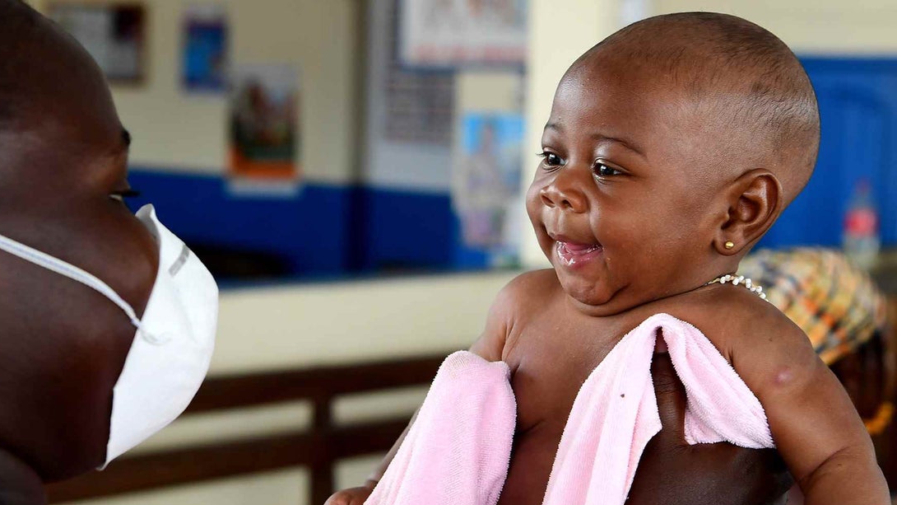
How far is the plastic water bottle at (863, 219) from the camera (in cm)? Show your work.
Opposite edges: (861, 179), (861, 268)
Actual span: about 37.1 cm
Span in pixels = 268 - 179 = 89 px
Focal length: about 1170 px
Depth = focal length * actual span / span in pixels = 1170 * 37.1 / 89 = 487.7 cm
